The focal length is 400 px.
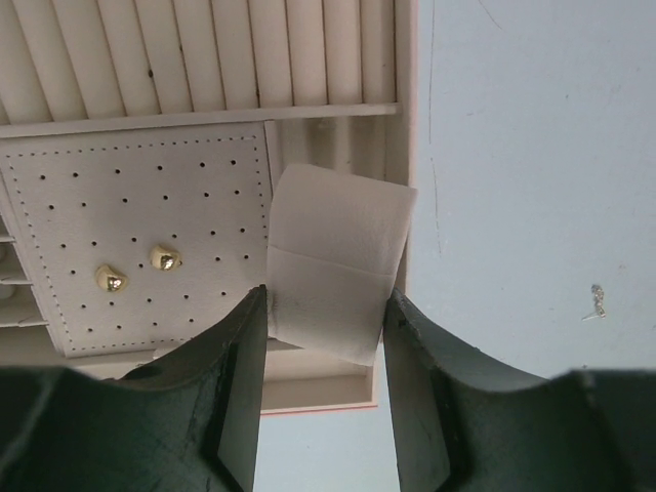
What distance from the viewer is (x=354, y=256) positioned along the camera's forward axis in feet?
0.44

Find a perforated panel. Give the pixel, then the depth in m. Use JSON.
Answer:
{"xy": [133, 205], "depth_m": 0.160}

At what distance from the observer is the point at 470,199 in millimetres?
247

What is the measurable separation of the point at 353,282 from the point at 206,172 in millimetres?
73

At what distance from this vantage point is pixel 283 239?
0.14 m

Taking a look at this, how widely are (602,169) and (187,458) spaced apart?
27.4cm

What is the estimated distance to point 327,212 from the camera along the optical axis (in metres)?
0.14

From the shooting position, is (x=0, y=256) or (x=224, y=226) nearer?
(x=224, y=226)

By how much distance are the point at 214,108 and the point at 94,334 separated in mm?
114

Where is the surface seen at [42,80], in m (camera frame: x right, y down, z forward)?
(-0.107, -0.062, 0.146)

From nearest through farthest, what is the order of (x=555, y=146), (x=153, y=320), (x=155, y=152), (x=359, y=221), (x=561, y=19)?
(x=359, y=221) < (x=155, y=152) < (x=153, y=320) < (x=561, y=19) < (x=555, y=146)

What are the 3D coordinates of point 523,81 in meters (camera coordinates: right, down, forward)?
(0.106, -0.093, 0.220)

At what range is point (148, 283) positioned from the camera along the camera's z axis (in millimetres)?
172

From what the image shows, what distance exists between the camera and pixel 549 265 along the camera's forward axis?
0.885 feet

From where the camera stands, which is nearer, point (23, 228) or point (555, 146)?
point (23, 228)

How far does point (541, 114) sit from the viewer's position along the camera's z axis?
0.750 ft

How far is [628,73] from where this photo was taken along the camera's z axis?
222 mm

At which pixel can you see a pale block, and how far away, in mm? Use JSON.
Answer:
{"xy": [333, 268], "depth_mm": 137}

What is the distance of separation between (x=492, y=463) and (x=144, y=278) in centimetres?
15.5
